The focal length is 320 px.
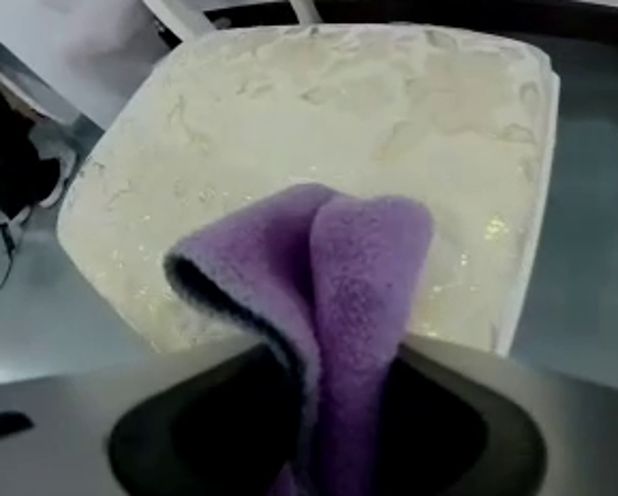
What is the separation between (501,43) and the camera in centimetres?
13.8

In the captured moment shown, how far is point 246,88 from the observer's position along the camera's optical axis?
194 mm

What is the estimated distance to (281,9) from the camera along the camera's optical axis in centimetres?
83.2

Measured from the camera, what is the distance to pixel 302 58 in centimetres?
18.5

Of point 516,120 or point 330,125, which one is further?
point 330,125

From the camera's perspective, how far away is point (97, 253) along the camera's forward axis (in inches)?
8.08

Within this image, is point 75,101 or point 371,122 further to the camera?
point 75,101

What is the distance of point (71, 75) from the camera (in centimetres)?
80.5

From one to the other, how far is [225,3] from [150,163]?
3.525 ft

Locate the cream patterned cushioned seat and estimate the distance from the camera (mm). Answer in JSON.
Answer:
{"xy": [281, 129], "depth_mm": 170}

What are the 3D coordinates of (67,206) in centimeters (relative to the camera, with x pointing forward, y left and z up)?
(23.9, 20.3, 2.6)

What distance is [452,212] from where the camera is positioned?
0.125 m

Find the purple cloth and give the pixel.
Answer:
(326, 276)

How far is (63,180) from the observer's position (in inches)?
44.38

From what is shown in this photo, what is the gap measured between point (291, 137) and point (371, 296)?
115 millimetres

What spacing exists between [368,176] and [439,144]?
0.118ft

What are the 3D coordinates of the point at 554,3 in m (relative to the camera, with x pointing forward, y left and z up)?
(0.448, -0.538, 0.506)

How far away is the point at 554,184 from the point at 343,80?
51.1cm
